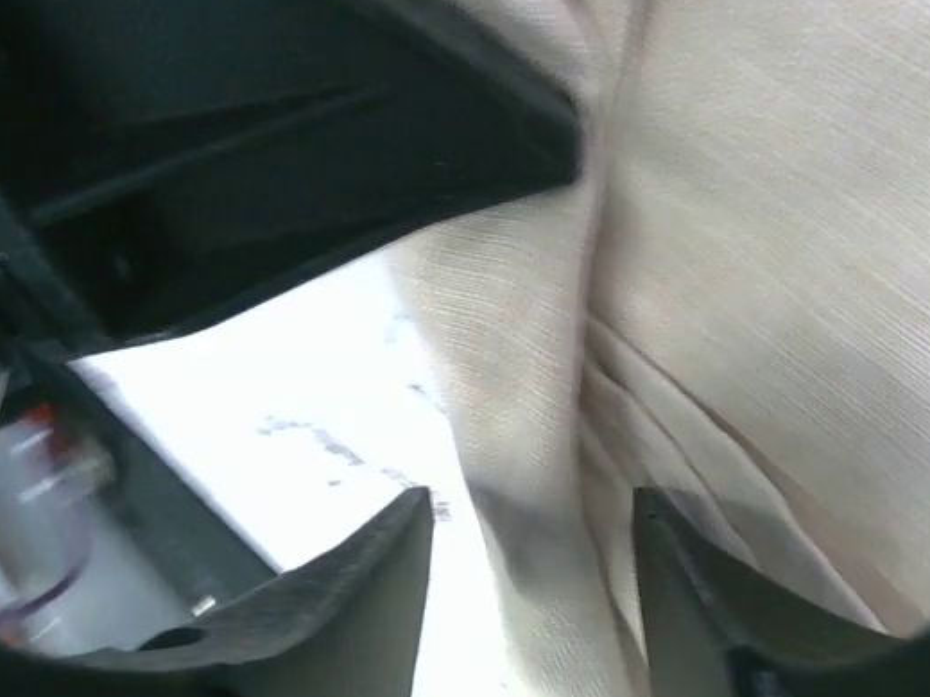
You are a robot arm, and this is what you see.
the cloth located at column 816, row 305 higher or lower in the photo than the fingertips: higher
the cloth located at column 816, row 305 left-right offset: right 5 centimeters
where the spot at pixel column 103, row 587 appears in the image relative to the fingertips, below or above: below
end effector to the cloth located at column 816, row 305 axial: 1 centimeter
